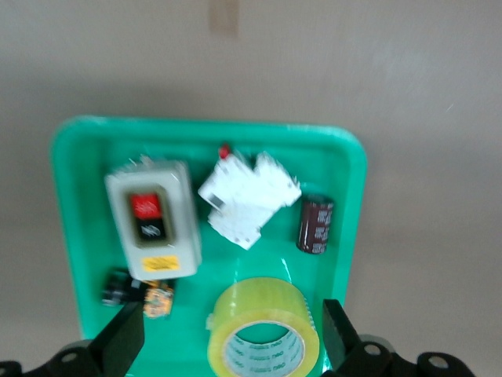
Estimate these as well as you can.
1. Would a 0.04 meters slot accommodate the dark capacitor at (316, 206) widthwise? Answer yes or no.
Yes
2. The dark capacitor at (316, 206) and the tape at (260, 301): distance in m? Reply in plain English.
The real-world distance between the dark capacitor at (316, 206) and the tape at (260, 301) is approximately 0.107 meters.
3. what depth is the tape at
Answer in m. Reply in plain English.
The z-distance from the camera to the tape is 0.291 meters.
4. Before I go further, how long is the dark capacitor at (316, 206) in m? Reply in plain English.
Tip to tip, the dark capacitor at (316, 206) measures about 0.055 meters.
